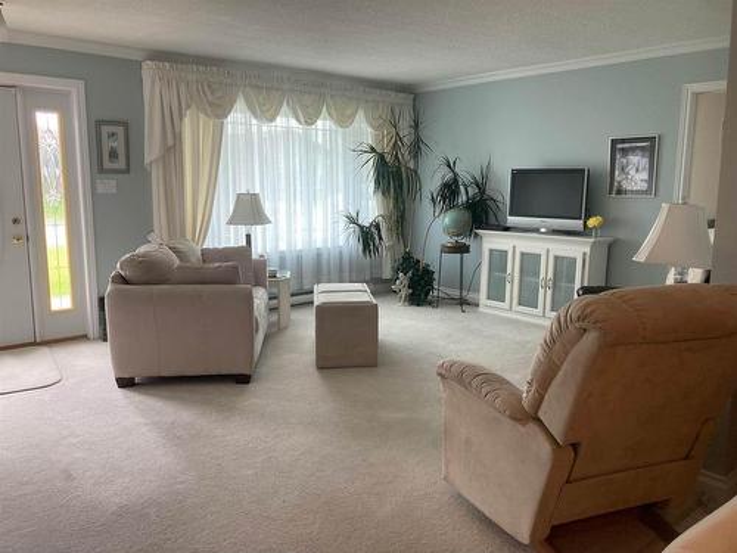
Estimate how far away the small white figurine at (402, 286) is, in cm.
649.6
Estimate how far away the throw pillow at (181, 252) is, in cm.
474.8
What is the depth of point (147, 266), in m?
3.82
